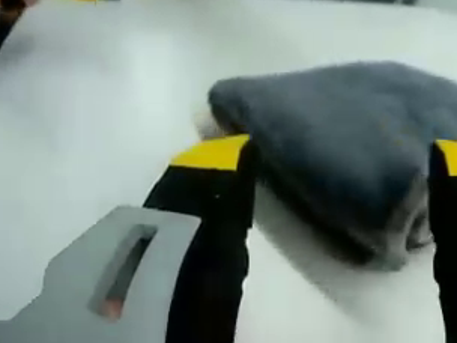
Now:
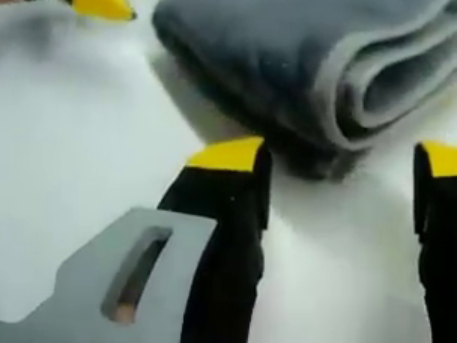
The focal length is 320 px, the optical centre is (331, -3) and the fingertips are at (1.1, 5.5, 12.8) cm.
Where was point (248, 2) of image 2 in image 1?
[304, 98]
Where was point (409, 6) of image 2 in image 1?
out of view
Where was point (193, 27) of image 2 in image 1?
[254, 119]
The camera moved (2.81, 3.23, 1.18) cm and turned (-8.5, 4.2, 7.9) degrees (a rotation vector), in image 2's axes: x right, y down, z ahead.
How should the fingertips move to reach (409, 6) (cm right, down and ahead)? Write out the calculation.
Match in image 1: out of view, so can't triangulate
Depth by eye ≈ 17.0 cm
Right of the camera = (x - centre x) · depth / focal length = (409 - 331) · 17.0 / 320 = 4.1 cm
Down from the camera = (y - centre y) · depth / focal length = (6 - (-3)) · 17.0 / 320 = 0.5 cm
From the fingertips = (right, down, depth) - fingertips = (4.1, 0.5, 17.0) - (1.1, 5.5, 12.8) = (3.0, -5.0, 4.2) cm
Between the fingers? no
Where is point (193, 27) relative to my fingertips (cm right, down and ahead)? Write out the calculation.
Match in image 1: (254, 119)
Lens distortion: too large to triangulate
Depth by eye ≈ 15.7 cm
Right of the camera ≈ -7.3 cm
Down from the camera ≈ 1.6 cm
From the fingertips = (right, down, depth) - fingertips = (-7.3, 1.6, 15.7) - (1.1, 5.5, 12.8) = (-8.4, -3.9, 2.9) cm
Between the fingers? no
